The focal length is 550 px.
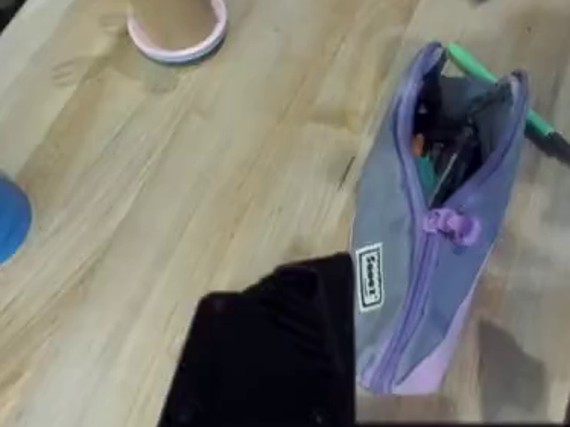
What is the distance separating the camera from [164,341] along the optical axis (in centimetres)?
38.0

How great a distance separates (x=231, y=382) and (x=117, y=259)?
0.308 metres

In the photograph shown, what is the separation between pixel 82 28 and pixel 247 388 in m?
0.455

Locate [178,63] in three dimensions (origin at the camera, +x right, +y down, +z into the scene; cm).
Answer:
(-8.6, -12.3, 47.1)

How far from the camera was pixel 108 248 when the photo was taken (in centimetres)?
41.1

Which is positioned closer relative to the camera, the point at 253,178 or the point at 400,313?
the point at 400,313

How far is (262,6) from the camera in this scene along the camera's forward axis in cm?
49.0

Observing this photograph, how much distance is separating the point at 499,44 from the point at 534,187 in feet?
0.444

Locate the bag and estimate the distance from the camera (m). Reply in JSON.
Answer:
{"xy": [424, 269], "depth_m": 0.293}

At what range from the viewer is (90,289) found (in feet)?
1.312

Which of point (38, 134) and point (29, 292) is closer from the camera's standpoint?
point (29, 292)

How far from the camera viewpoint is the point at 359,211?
35.5cm

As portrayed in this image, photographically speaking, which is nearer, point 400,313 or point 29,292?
point 400,313

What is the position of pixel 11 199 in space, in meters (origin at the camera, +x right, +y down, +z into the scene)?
(-0.186, -0.009, 0.405)

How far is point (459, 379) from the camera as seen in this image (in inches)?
13.81

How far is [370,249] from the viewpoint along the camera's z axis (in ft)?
1.099

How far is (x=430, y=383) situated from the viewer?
336 mm

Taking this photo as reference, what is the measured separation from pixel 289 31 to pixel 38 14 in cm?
21.5
